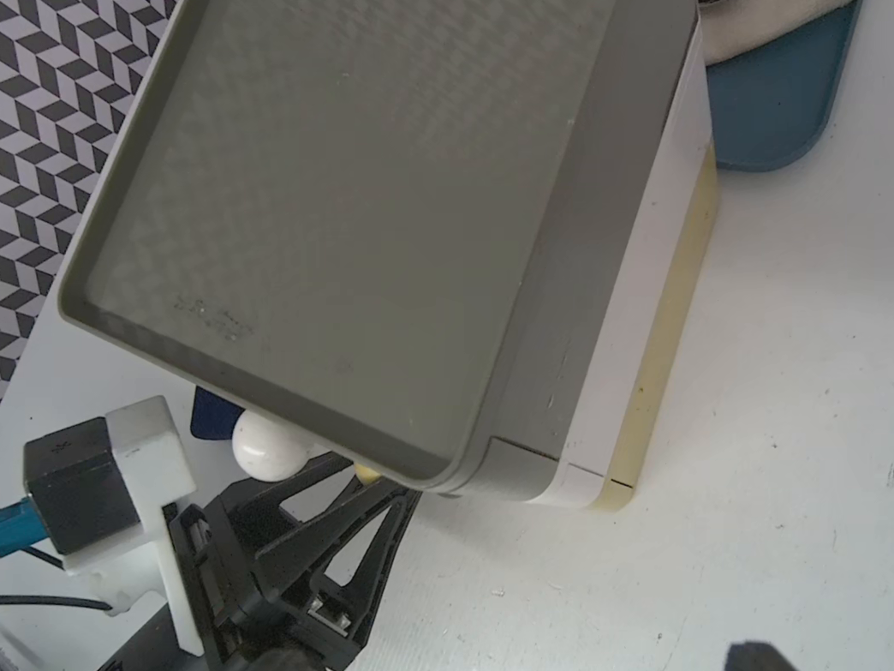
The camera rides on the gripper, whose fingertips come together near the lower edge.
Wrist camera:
Does the end effector need a leftward or rightward shift to align with the dark blue tray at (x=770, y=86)?
[1] right
[2] left
Answer: [1]
Would moving the gripper 20 in in its pointing direction leave it still before the dark blue tray?
[1] No
[2] Yes
Answer: [1]
Up or down from the gripper's aim in the wrist cam: how far to the dark blue tray?
[1] up by 2.4 in
[2] down by 2.4 in
Answer: [1]
